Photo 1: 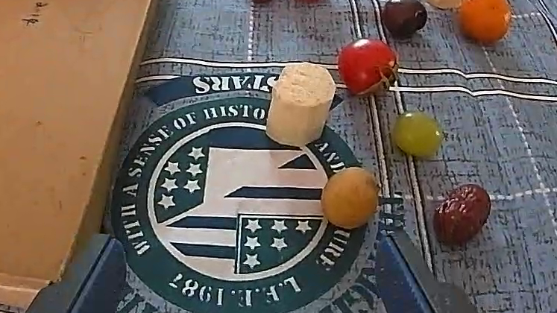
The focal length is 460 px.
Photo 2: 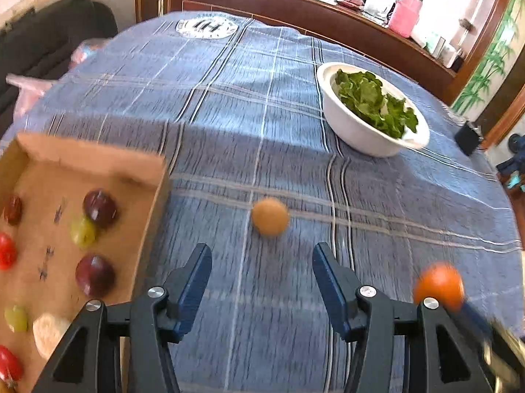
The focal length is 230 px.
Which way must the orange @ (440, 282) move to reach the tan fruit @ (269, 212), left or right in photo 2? Left.
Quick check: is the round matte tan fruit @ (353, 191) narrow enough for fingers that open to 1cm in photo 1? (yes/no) No.
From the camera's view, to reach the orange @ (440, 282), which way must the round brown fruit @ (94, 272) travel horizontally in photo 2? Right.
